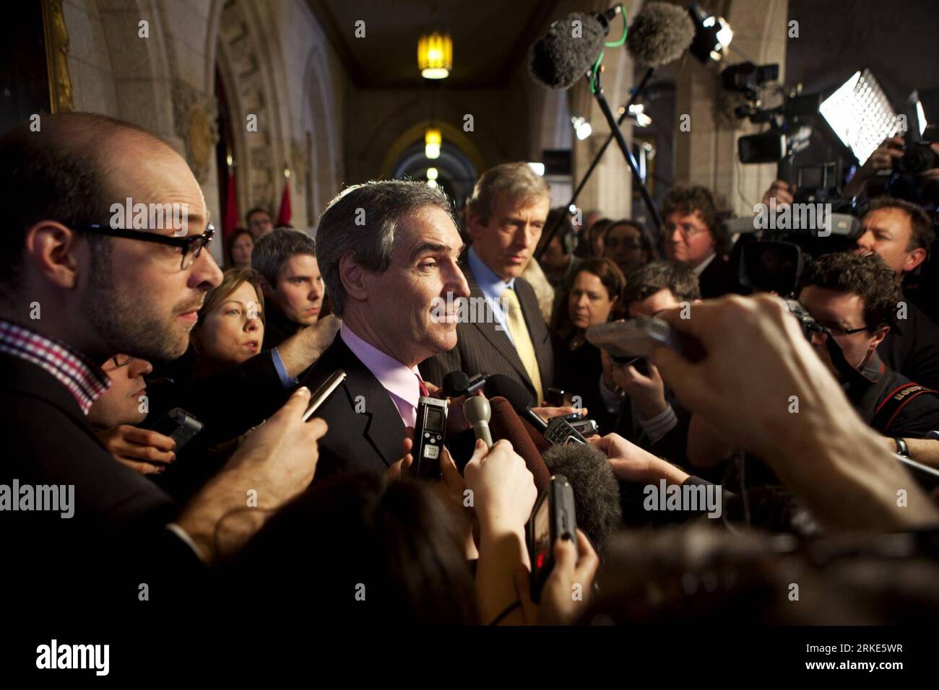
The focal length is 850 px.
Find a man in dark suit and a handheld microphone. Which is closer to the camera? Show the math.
Man in dark suit: at (382, 315), depth: about 124.1 cm
Handheld microphone: at (589, 488), depth: about 98.1 cm
Compare the depths: 98.1 < 124.1
Answer: handheld microphone
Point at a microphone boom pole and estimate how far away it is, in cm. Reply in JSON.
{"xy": [603, 149], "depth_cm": 212.3}
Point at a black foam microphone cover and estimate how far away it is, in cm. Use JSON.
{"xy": [566, 50], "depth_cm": 174.7}
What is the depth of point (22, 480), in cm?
79.8
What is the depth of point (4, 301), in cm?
88.7
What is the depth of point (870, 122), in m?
1.80
